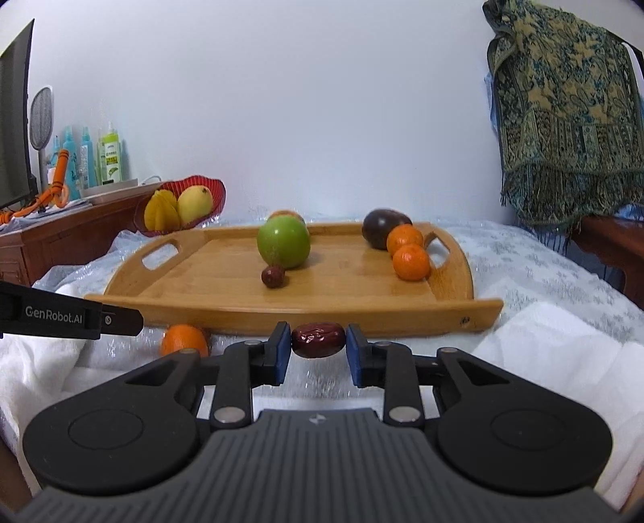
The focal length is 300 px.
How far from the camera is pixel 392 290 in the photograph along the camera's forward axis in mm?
264

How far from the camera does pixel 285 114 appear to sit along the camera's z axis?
2.361ft

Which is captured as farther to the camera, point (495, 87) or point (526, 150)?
point (495, 87)

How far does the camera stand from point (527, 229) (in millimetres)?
555

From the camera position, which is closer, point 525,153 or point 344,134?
point 525,153

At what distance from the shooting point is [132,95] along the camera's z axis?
2.426 feet

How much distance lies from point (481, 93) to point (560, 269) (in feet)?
1.849

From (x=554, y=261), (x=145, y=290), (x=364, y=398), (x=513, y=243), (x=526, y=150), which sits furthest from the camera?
(x=526, y=150)

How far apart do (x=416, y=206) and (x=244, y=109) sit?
1.742 feet

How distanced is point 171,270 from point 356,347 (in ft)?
1.008

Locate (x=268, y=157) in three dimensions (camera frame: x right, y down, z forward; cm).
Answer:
(-13.5, -26.6, 76.2)

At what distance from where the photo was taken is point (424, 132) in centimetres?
68.6

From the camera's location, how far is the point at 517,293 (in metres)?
0.252

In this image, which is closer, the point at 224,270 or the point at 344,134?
the point at 224,270

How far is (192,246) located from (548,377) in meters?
0.442

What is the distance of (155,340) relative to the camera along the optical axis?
217mm

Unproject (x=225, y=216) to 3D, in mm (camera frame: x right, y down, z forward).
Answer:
(-269, -115, 828)

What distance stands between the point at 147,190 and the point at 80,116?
60.7 cm

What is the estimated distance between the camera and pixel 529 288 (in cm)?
26.1

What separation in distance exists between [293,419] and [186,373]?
37 mm

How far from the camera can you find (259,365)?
95 millimetres

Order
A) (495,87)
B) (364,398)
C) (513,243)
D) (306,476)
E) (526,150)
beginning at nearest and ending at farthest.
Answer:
(306,476) → (364,398) → (513,243) → (526,150) → (495,87)

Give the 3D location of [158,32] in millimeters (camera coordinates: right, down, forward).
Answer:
(-521, -728, 659)
